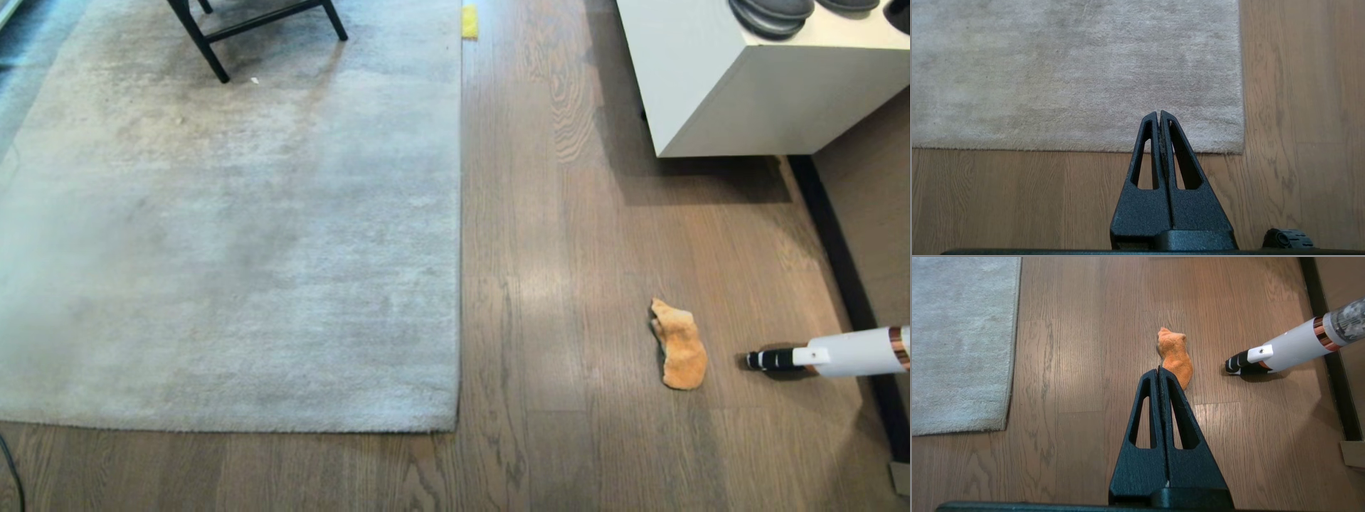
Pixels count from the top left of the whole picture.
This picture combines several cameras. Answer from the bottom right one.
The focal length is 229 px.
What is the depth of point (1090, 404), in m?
0.642
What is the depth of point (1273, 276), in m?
0.722
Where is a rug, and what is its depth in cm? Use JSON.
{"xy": [958, 339], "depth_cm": 70.4}
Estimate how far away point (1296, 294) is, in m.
0.706
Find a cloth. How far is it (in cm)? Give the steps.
Pixel: (1174, 354)
Edge pixels: (1163, 360), (1188, 355)
Apparent span = sqrt((1188 - 1163)**2 + (360 - 355)**2) = 25 px
Actual span ~ 7.0 cm
Depth = focal length * actual span / apparent span = 229 * 7.0 / 25 = 64.1 cm
